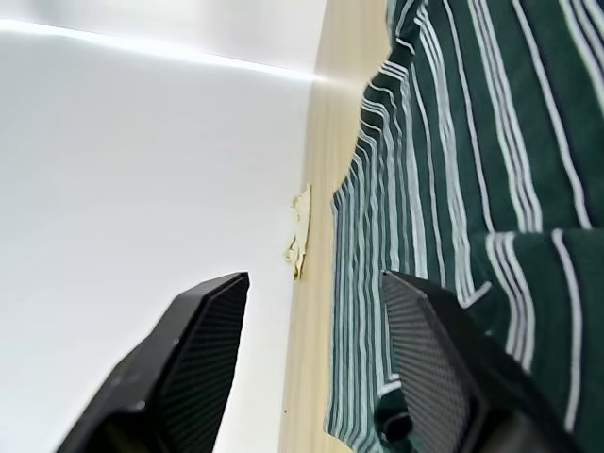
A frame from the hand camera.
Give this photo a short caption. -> Gripper above a green striped cloth
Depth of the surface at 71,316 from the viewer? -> 22.5 inches.
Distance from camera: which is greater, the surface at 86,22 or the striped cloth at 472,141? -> The surface at 86,22.
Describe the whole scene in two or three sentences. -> Two black, ridged gripper fingers reach in from the bottom of the view. On the right, a rumpled dark green fabric with white stripes lies on a light wood-coloured surface. A plain white surface fills the left side, with a small, ragged cream-coloured patch near its edge.
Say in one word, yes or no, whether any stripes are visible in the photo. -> Yes
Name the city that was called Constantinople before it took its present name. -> Constantinople is now called Istanbul.
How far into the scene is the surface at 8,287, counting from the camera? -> 22.3 inches.
